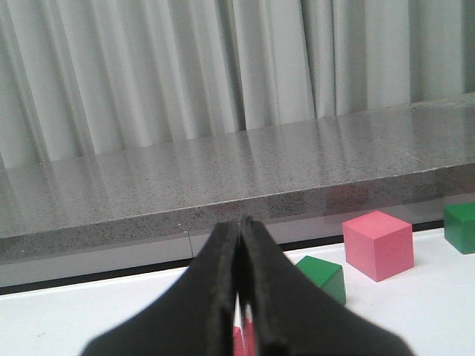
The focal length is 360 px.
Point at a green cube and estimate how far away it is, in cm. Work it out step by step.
Pixel: (325, 274)
Opposite edges: (305, 257), (344, 287)
Size in pixels = √((344 - 305)² + (287 - 257)²) = 49 px
True size ≈ 5.5 cm
Distance = focal length × true size / size in pixels = 360 × 5.5 / 49 = 40.4 cm
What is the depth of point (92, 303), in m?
0.51
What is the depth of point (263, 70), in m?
1.12
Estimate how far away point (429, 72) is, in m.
1.10
